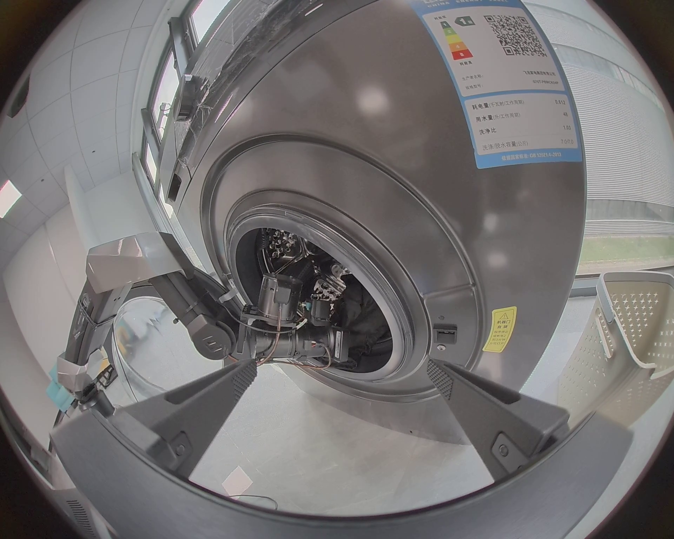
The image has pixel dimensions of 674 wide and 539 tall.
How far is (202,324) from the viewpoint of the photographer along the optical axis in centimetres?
18.9

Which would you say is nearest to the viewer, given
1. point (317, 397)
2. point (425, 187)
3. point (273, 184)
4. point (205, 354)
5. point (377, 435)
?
point (425, 187)

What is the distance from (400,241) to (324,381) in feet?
1.28

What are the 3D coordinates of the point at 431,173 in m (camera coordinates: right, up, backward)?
(0.051, 0.052, -0.086)

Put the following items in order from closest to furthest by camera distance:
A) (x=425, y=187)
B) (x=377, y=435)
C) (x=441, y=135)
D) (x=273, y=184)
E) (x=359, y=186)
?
1. (x=441, y=135)
2. (x=425, y=187)
3. (x=359, y=186)
4. (x=273, y=184)
5. (x=377, y=435)

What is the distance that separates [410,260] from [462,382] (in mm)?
87

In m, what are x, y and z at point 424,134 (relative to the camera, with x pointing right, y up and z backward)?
(0.045, 0.070, -0.076)

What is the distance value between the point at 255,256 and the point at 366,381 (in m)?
0.30

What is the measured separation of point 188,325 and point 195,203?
0.619ft

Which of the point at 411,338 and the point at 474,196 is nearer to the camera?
the point at 474,196

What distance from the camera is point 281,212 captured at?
0.16 metres

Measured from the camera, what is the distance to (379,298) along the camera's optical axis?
0.16 m

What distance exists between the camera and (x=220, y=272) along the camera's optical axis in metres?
0.34

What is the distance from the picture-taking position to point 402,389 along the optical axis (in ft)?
0.79

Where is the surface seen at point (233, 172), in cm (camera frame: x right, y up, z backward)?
(-10.9, 10.3, -16.3)

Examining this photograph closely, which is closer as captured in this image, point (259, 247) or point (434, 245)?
point (434, 245)

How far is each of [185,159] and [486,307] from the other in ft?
1.21

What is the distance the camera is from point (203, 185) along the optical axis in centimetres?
19.8

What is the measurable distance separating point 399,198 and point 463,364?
0.567ft

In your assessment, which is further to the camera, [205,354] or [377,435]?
[377,435]

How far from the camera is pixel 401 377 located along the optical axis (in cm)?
22.4

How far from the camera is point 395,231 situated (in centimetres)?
12.1

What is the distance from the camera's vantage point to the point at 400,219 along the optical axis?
0.372 ft
